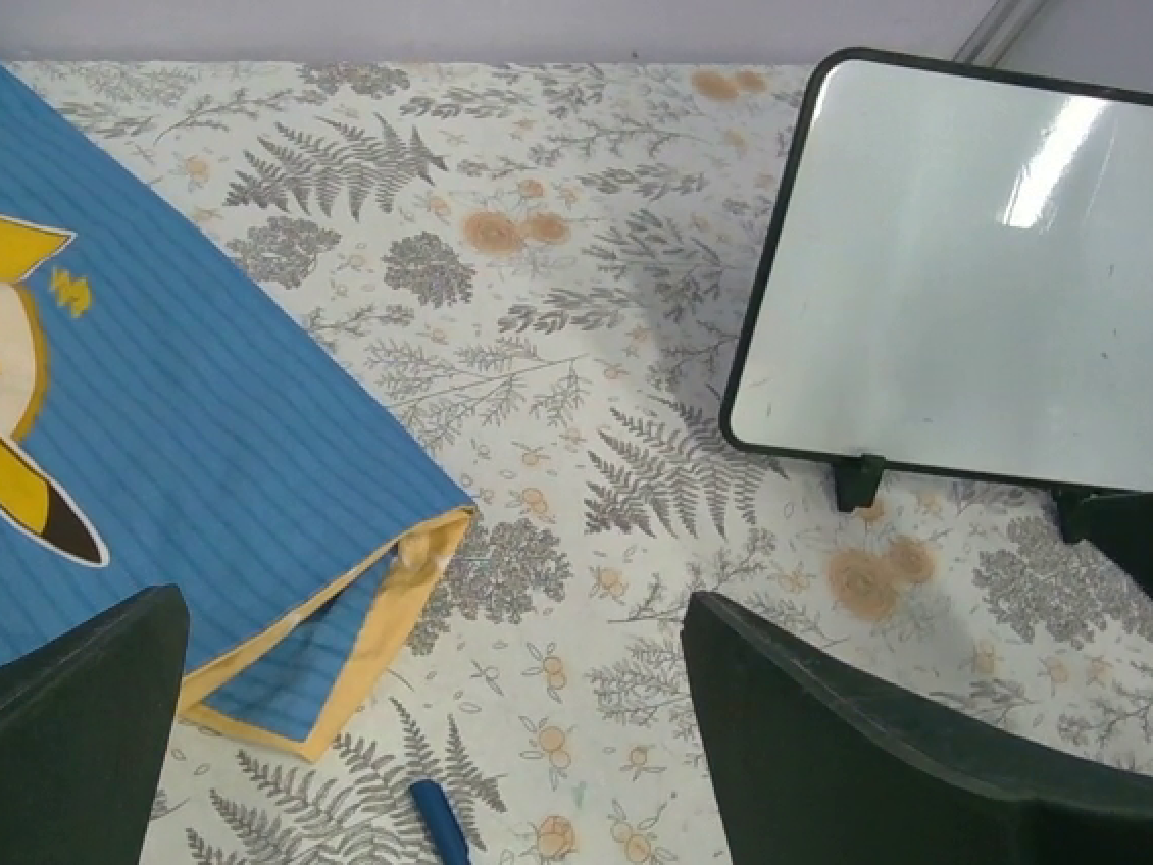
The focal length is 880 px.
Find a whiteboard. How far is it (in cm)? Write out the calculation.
Location: (1039, 245)
Opposite edges: (995, 476), (1055, 91)
Span in pixels = √((1055 - 995)² + (476 - 91)²) = 390 px
Physical span ≈ 20.6 cm
Depth = focal length × physical span / span in pixels = 880 × 20.6 / 390 = 46.5 cm
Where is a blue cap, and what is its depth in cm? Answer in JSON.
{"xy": [425, 790], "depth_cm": 37.8}
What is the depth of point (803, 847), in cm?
10.2
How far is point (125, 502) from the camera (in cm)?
40.8
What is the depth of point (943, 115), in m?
0.43
